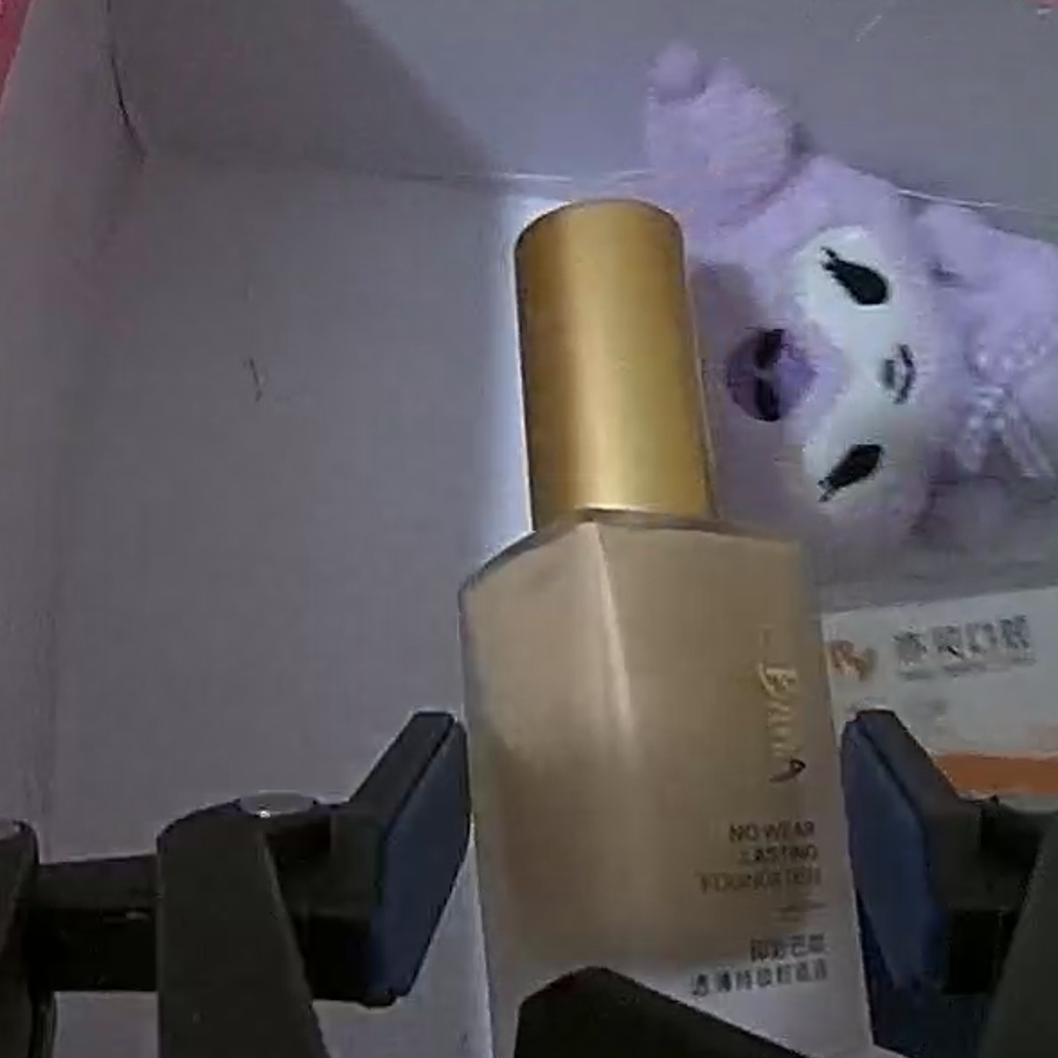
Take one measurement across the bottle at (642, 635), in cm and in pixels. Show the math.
True size ≈ 4.1 cm
Endpoints: (464, 655), (813, 617)
Apparent size = √((813 - 464)² + (655 - 617)²) = 351 px
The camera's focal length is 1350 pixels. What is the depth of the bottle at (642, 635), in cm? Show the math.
Distance = focal length × true size / apparent size = 1350 × 4.1 / 351 = 15.8 cm
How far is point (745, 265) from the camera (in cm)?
21.8
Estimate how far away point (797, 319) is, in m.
0.22
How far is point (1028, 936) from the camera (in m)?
0.08
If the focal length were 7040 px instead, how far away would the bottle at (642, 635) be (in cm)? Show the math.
Distance = focal length × true size / apparent size = 7040 × 4.1 / 351 = 82.2 cm
